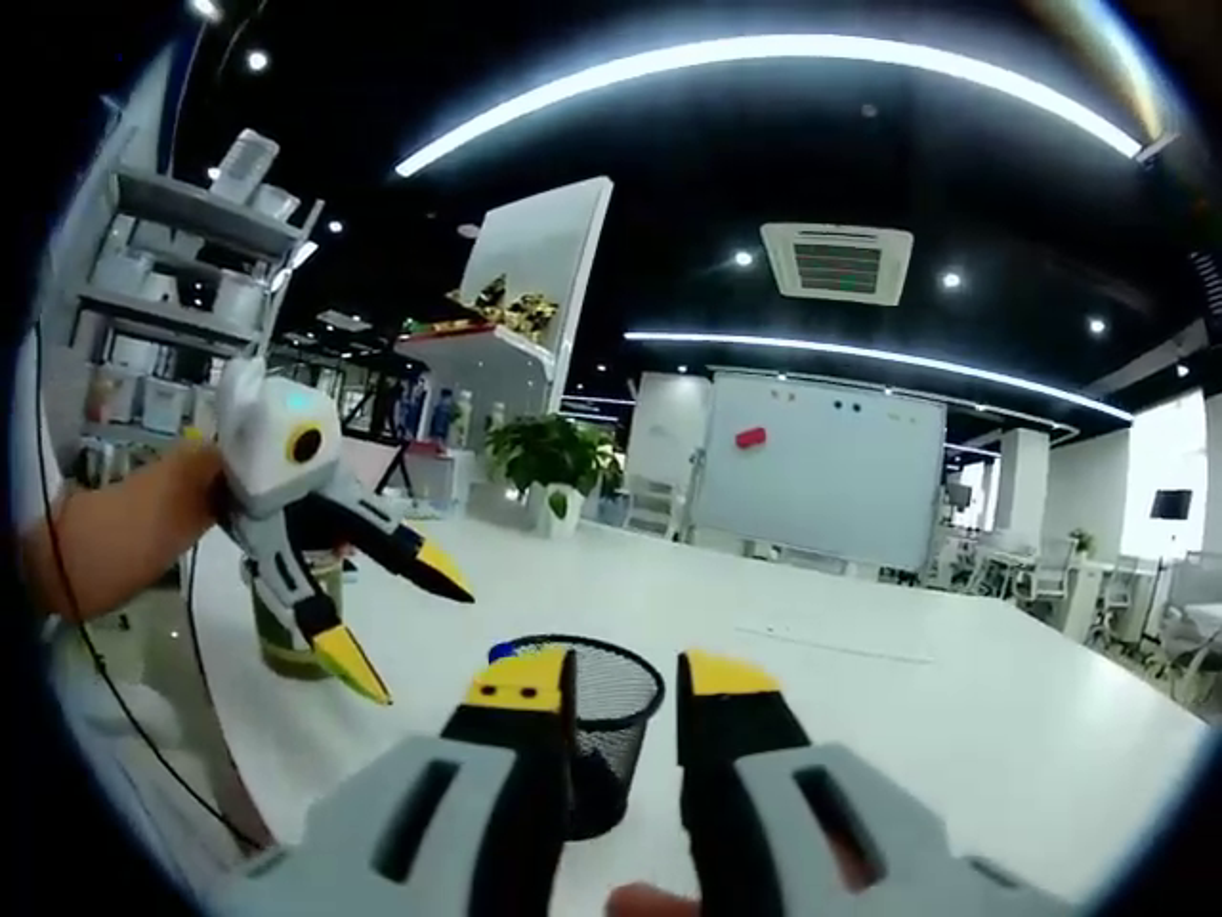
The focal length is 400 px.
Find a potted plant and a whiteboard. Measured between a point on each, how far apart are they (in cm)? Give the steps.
Potted plant: pixel (548, 457), depth ≈ 96.4 cm
Whiteboard: pixel (842, 478), depth ≈ 124.7 cm
Difference across the image ≈ 92.4 cm
Depth difference = 124.7 − 96.4 = 28.3 cm
Total distance = √(difference across the image² + depth difference²) = √(92.4² + 28.3²) = 96.6 cm
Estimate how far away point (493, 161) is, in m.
2.333
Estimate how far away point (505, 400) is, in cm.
138.0
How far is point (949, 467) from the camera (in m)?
4.753
